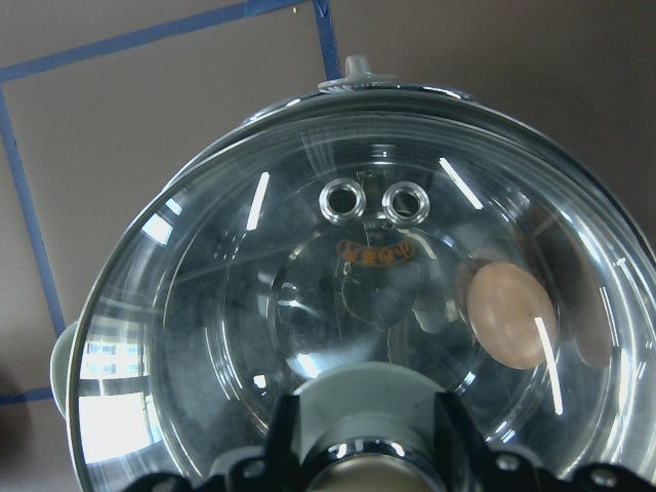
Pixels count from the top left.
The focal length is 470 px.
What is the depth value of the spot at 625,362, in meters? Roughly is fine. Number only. 0.19
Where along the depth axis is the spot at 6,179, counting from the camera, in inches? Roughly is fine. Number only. 14
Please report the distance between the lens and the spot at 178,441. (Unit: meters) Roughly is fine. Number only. 0.23
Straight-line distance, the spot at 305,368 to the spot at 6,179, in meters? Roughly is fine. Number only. 0.26
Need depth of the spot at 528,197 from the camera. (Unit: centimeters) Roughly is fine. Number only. 19
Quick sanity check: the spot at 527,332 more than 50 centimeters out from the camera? No
